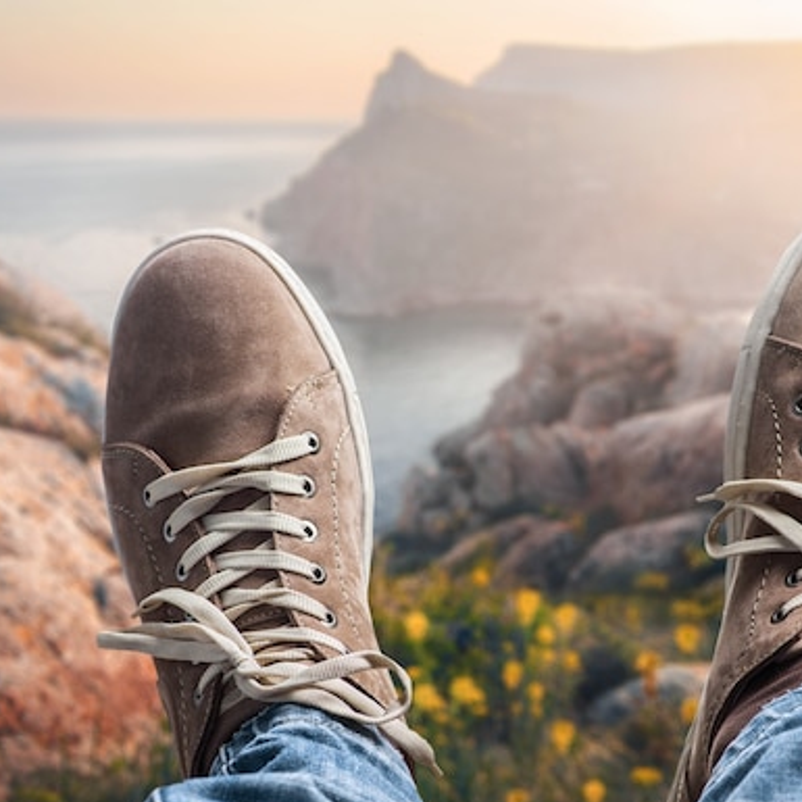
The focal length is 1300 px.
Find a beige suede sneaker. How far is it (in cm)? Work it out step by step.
Location: (242, 498)
Endpoints: (196, 236), (280, 698)
Span in the image = sqrt((280 - 196)**2 + (698 - 236)**2) = 470 px
True span ~ 19.3 cm
Distance = focal length * true span / span in the image = 1300 * 19.3 / 470 = 53.4 cm
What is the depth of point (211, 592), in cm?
50.0
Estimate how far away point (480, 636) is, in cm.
63.2
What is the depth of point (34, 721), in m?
0.586
